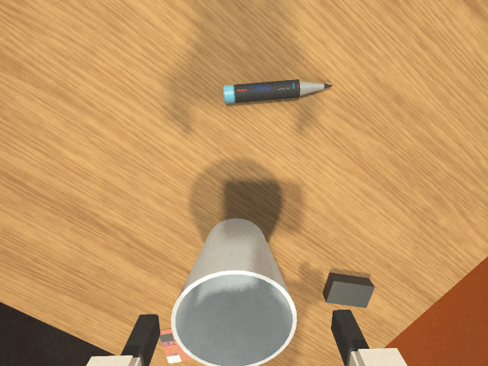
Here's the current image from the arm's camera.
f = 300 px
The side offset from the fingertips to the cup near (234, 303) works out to 1.2 centimetres left.
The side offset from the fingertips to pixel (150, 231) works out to 9.9 centimetres left.
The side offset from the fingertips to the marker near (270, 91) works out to 2.2 centimetres right.
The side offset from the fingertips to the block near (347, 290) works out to 11.3 centimetres right.
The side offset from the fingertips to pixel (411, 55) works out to 15.0 centimetres right.
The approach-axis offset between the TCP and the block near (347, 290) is 15.3 centimetres.
